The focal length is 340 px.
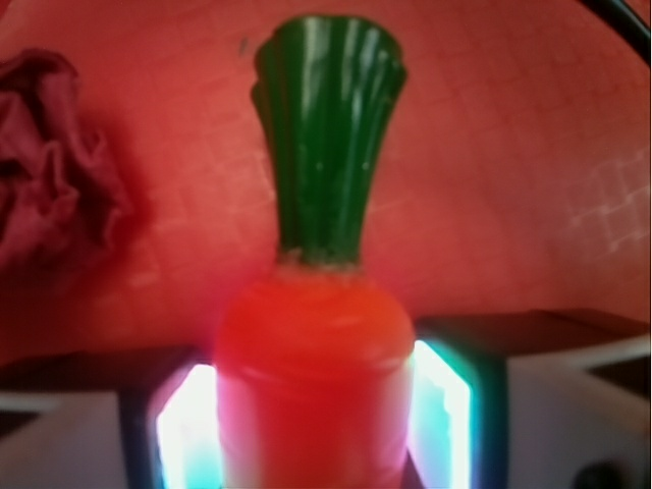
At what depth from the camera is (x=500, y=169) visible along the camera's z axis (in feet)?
0.216

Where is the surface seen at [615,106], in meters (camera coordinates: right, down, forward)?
(0.070, -0.033, 0.069)

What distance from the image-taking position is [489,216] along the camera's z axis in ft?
0.217

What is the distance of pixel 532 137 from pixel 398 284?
0.042 metres

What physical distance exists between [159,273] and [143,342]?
0.013 metres

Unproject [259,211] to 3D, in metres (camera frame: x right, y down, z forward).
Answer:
(-0.009, -0.007, 0.062)

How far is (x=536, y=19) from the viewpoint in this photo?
0.066 meters

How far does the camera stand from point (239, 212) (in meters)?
0.062

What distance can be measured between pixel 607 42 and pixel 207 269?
0.339ft

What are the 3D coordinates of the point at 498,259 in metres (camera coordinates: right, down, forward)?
(0.038, 0.002, 0.067)

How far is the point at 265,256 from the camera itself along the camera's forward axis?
0.063 meters

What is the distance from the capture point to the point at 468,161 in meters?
0.065

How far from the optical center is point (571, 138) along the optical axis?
0.221 feet

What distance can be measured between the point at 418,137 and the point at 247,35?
0.038m

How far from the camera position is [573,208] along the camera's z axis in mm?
68

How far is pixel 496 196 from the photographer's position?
0.217 feet

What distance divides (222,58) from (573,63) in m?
0.075
